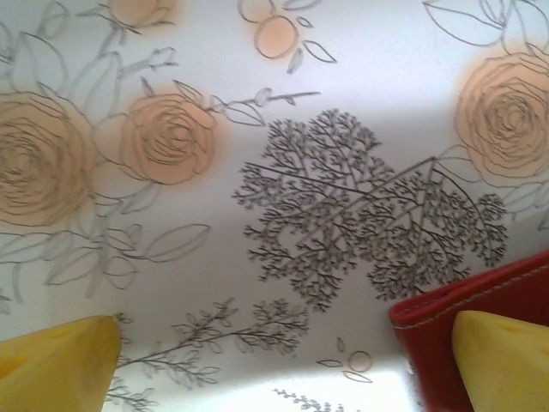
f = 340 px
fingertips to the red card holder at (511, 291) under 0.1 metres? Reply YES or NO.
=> YES
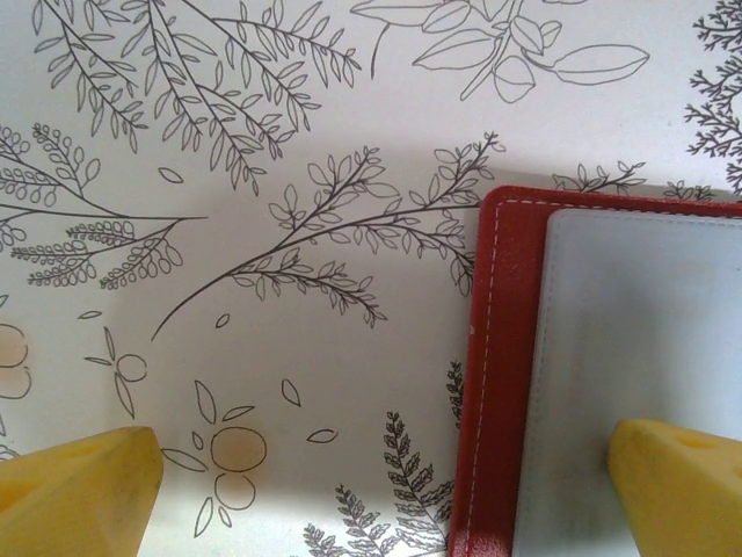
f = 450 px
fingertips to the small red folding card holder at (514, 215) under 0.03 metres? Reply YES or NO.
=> NO
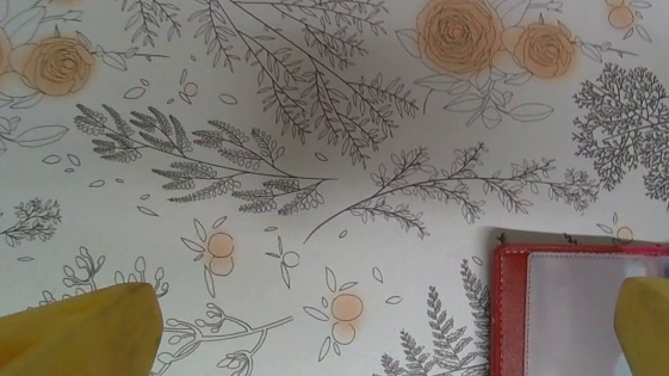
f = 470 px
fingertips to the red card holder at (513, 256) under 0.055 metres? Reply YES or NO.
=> NO
